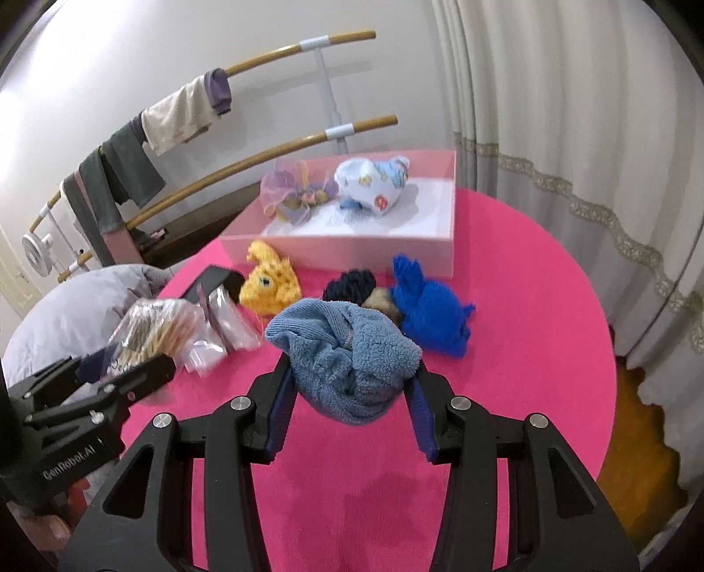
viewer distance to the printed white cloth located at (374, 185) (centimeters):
30.5
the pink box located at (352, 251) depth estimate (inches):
10.3
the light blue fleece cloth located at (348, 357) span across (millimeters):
54
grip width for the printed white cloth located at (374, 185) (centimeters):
8.3
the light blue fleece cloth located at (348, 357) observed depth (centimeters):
9.5
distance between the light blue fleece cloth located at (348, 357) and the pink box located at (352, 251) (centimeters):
17.6
